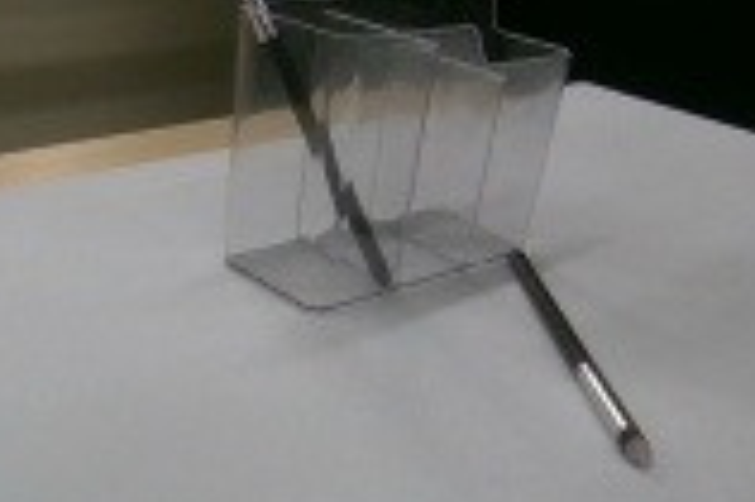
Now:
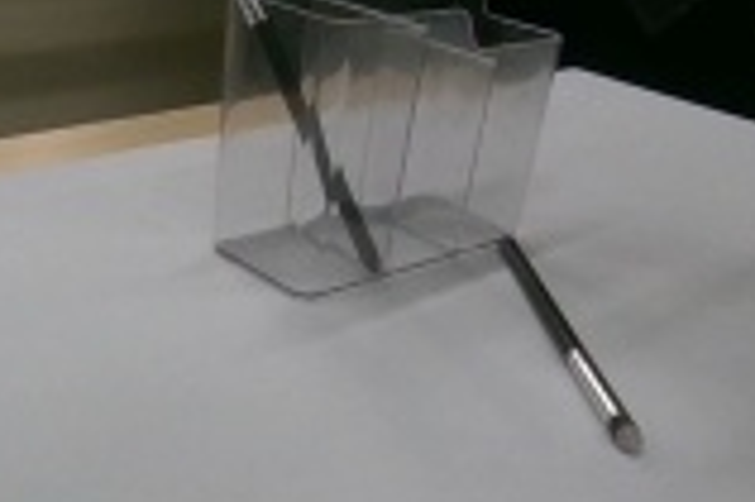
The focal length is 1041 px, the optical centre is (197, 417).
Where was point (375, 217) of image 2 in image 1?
[384, 231]
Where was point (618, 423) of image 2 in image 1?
[627, 436]
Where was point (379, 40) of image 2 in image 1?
[389, 55]
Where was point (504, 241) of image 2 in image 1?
[513, 255]
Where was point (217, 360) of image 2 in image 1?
[227, 373]
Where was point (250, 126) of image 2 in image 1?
[261, 140]
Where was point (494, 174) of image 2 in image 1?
[503, 188]
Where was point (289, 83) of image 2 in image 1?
[299, 97]
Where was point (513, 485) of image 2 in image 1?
[523, 498]
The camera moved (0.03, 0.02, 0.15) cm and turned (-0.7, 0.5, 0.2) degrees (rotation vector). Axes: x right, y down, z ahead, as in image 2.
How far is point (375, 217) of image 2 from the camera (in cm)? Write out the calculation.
Match in image 1: (384, 231)
Lens distortion: small
With the camera's turn undone = (384, 231) rotated by (0.7, -0.5, -0.2) degrees = (374, 218)
Parallax in x = 374 - 375 = -1 px, too small to triangulate
Estimated depth ≈ 38.2 cm
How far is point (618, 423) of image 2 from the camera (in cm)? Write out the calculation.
Match in image 1: (627, 436)
Lens distortion: small
With the camera's turn undone = (627, 436) rotated by (0.7, -0.5, -0.2) degrees = (616, 422)
Parallax in x = 616 - 618 = -2 px, too small to triangulate
Estimated depth ≈ 31.4 cm
